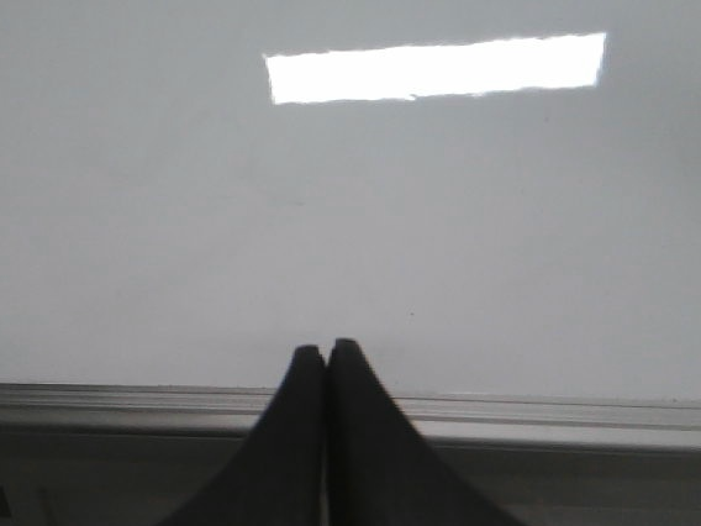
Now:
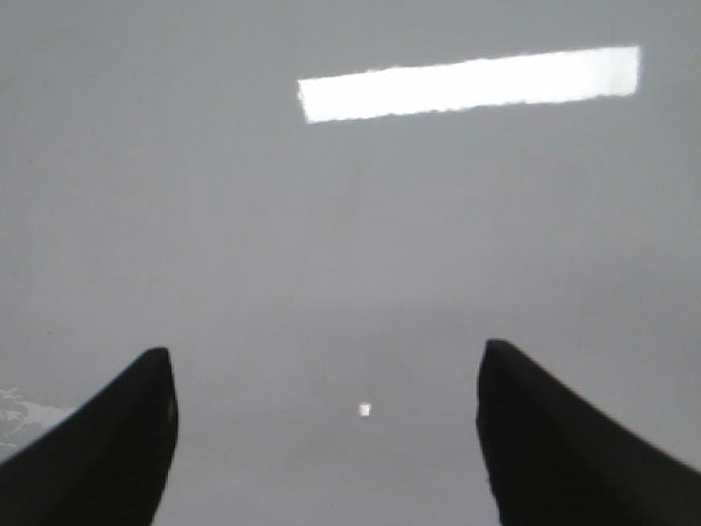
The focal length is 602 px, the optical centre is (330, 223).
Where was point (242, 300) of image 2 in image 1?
[163, 78]
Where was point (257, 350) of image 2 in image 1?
[178, 131]
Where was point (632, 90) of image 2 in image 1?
out of view
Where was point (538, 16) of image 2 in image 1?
out of view
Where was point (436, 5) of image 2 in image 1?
out of view
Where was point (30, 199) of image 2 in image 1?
out of view
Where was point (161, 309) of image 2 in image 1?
[66, 88]
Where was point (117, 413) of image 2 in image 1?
on the gripper
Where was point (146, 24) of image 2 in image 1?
out of view
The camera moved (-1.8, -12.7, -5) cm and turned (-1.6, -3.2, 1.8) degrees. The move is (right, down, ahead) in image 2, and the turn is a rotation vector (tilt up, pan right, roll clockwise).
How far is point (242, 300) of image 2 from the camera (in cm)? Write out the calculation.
In image 1: (163, 78)
Lens distortion: small
Without the rotation = (163, 78) rotated by (1.6, 3.2, -1.8) degrees = (193, 67)
Parallax in y = 67 - 300 = -233 px
Pixels from centre = 67 - 223 = -156 px
Depth = (focal length × move down - pixels from centre × move ahead) / parallax = (602 × (-12.7) - (-156) × (-5)) / (-233) = (-7645.4 - 780) / (-233) = -8425.4 / (-233) = 36.2 cm
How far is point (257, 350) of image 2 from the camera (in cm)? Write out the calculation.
In image 1: (178, 131)
Lens distortion: small
Without the rotation = (178, 131) rotated by (1.6, 3.2, -1.8) degrees = (210, 119)
Parallax in y = 119 - 350 = -231 px
Pixels from centre = 119 - 223 = -104 px
Depth = (focal length × move down - pixels from centre × move ahead) / parallax = (602 × (-12.7) - (-104) × (-5)) / (-231) = (-7645.4 - 520) / (-231) = -8165.4 / (-231) = 35.3 cm
